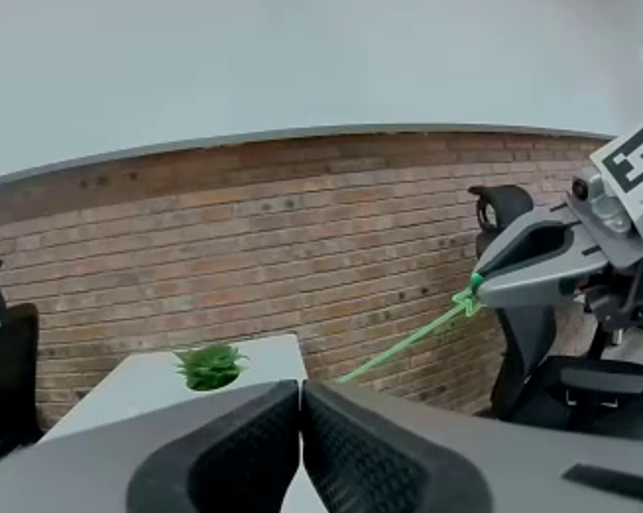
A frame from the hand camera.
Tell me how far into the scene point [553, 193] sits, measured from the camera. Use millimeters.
1384 mm

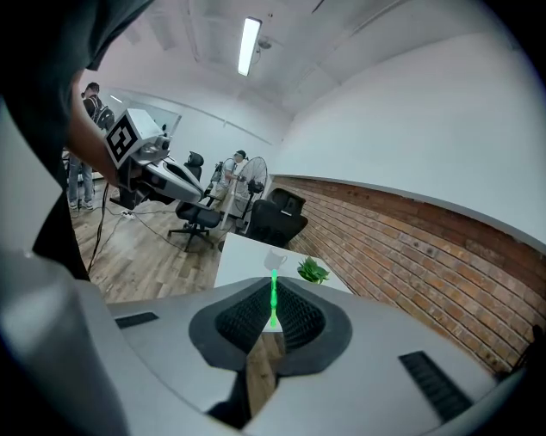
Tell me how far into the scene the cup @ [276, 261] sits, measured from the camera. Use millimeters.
634 mm

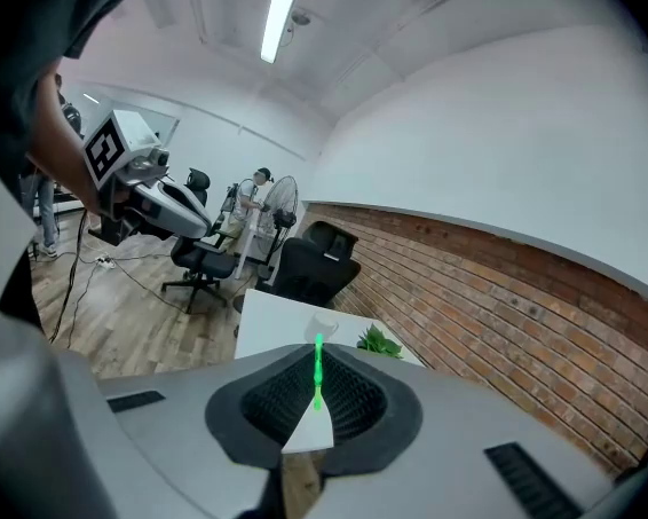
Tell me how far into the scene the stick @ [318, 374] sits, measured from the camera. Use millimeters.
100 mm

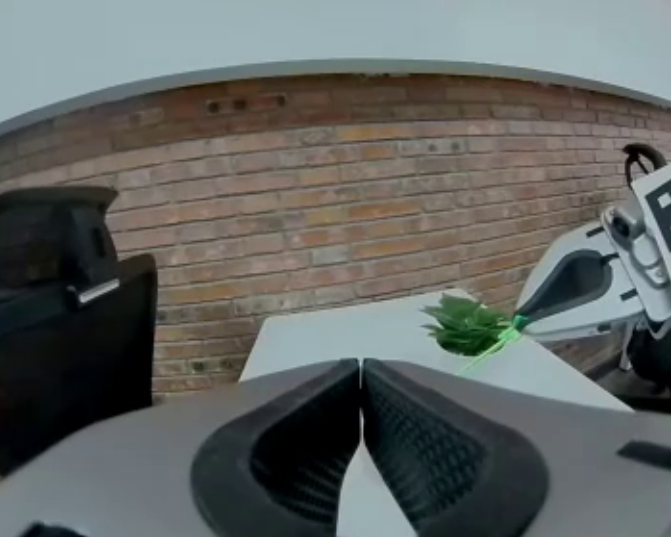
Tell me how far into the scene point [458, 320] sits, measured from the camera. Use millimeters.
436 mm

